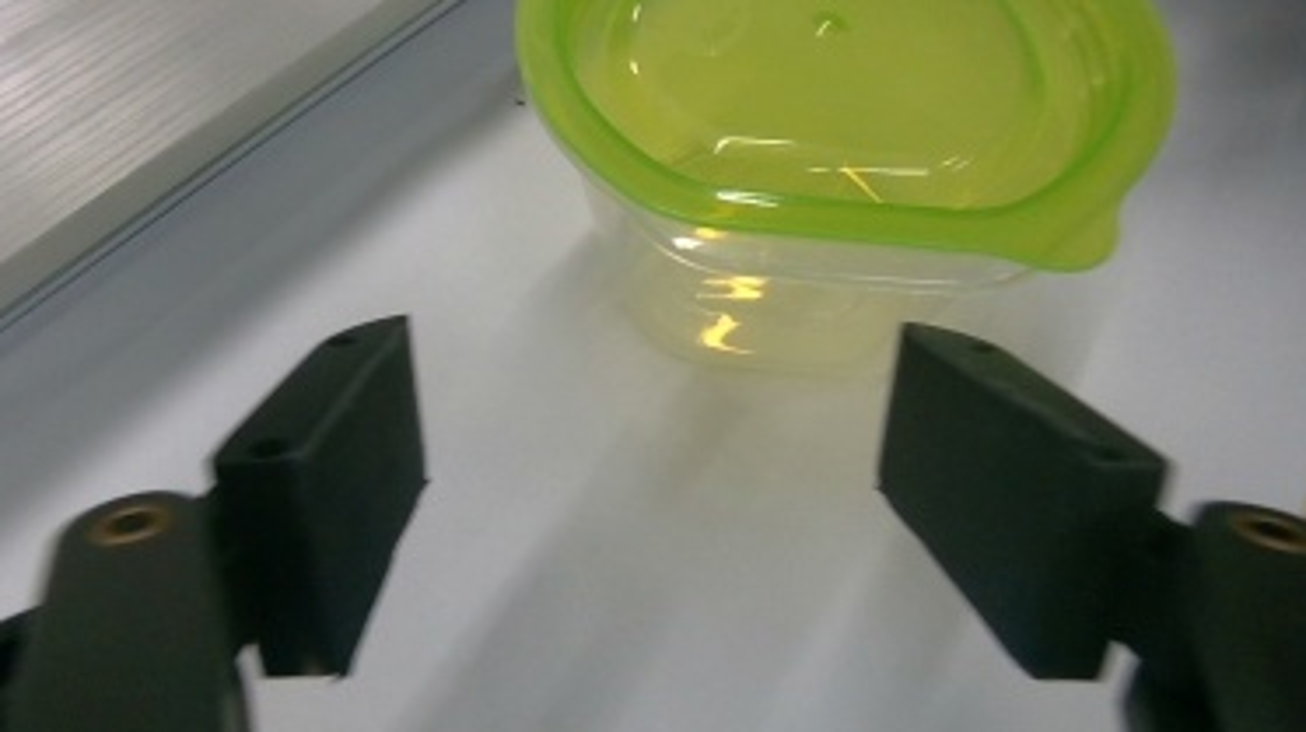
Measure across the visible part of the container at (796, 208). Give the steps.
Real size ≈ 8.0 cm
Edges: (582, 171), (1143, 171)
Size in the image = 1143 − 582 = 561 px
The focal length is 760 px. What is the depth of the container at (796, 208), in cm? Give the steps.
Depth = focal length × real size / size in the image = 760 × 8.0 / 561 = 10.8 cm
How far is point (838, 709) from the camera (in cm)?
12.9
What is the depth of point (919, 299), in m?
0.17
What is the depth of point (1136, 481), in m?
0.07
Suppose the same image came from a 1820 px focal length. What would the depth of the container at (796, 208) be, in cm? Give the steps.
Depth = focal length × real size / size in the image = 1820 × 8.0 / 561 = 26.0 cm
